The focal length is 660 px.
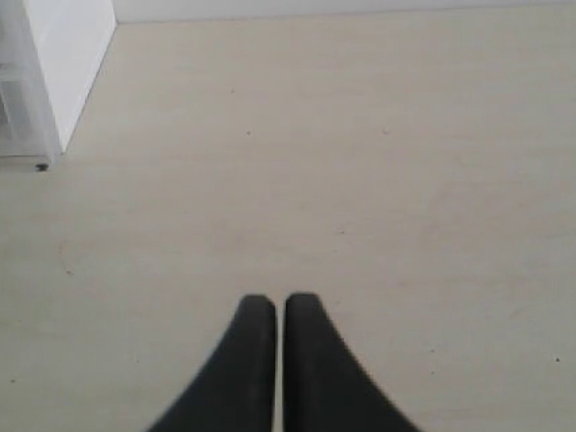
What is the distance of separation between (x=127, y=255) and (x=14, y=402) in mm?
103

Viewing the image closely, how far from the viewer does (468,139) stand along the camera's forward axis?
18.83 inches

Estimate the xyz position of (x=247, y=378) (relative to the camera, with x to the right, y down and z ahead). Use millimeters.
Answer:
(-5, 21, 88)

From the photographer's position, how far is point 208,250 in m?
0.397

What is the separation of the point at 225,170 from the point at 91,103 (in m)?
0.153

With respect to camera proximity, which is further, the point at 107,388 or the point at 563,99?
the point at 563,99

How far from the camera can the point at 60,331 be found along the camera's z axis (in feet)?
1.162

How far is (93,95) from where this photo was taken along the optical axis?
0.547m

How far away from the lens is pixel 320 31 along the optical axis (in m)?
0.631

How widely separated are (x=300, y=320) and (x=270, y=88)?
1.503ft

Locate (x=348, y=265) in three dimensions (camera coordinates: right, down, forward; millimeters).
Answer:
(35, 28, 383)

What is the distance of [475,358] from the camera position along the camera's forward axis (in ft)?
1.089

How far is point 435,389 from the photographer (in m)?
0.319

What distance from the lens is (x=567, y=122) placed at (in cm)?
49.3

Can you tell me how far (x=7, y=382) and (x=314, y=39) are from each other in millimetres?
411

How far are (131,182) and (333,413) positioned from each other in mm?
390

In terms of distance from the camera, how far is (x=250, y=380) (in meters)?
0.088

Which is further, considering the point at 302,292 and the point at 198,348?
the point at 302,292

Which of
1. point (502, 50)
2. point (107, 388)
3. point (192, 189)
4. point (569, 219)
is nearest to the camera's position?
point (107, 388)

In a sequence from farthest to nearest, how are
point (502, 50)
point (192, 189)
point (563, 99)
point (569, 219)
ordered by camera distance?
1. point (502, 50)
2. point (563, 99)
3. point (192, 189)
4. point (569, 219)

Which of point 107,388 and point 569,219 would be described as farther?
point 569,219

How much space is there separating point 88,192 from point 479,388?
0.273 meters

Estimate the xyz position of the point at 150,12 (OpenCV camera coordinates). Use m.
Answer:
(-0.137, -0.203, 0.652)
